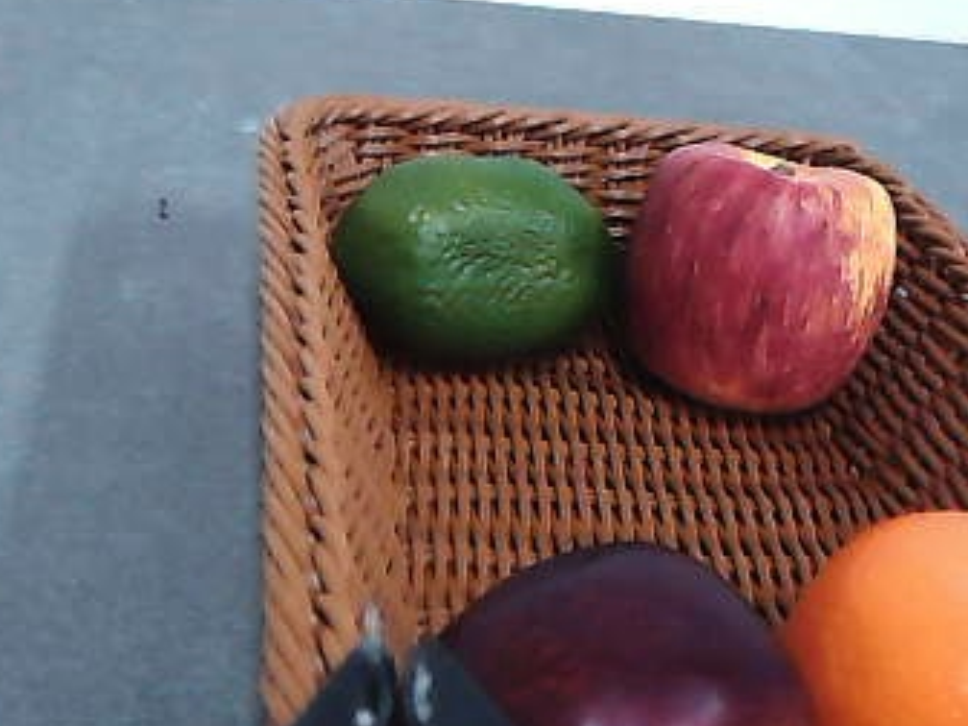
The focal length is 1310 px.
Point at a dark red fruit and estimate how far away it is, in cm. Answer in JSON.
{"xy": [661, 718], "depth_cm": 19.7}
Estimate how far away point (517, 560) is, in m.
0.311
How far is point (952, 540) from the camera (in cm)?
24.2
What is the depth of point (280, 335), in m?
0.284
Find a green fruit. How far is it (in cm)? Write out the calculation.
Pixel: (473, 254)
Edge pixels: (473, 157), (473, 364)
Size in pixels = 364 − 157 = 207 px
Real size ≈ 5.8 cm
Depth = focal length × real size ÷ size in pixels = 1310 × 5.8 ÷ 207 = 36.7 cm
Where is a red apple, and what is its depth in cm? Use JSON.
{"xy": [762, 272], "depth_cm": 33.6}
